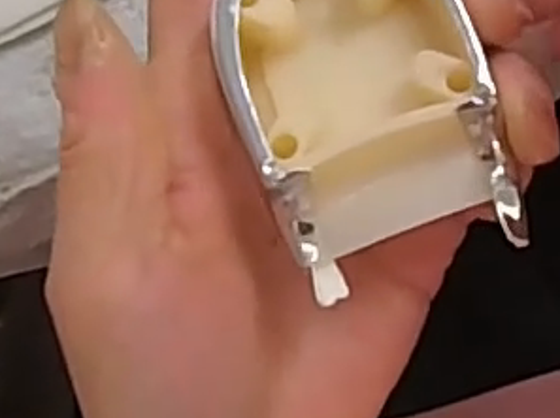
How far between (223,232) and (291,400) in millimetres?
40

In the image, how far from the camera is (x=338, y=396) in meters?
0.223

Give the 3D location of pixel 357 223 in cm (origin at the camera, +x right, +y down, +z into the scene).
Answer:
(1.5, 0.3, 20.1)

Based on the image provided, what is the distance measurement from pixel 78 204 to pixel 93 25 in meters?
0.031

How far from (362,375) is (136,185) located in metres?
0.071

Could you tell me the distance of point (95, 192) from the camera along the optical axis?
0.185 meters

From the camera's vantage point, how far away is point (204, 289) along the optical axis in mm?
197

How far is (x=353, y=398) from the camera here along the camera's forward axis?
8.87 inches

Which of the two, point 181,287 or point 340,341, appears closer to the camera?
point 181,287

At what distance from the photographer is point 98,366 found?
0.192 m

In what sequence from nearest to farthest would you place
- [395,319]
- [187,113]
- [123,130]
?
1. [123,130]
2. [187,113]
3. [395,319]

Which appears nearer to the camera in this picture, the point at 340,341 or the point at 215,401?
the point at 215,401

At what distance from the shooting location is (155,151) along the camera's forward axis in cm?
18.9

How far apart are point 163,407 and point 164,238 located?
0.031m

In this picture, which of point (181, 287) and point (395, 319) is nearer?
point (181, 287)

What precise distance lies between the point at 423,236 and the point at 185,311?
0.204ft

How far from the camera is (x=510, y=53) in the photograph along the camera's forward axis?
20.8 cm

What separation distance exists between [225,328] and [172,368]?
0.52 inches

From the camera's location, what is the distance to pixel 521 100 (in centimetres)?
19.6

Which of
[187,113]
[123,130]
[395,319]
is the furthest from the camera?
[395,319]

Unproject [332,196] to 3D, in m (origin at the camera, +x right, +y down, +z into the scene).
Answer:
(0.010, -0.002, 0.200)

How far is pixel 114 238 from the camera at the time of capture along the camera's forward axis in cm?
18.6

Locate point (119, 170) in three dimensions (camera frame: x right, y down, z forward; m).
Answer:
(-0.028, -0.007, 0.184)
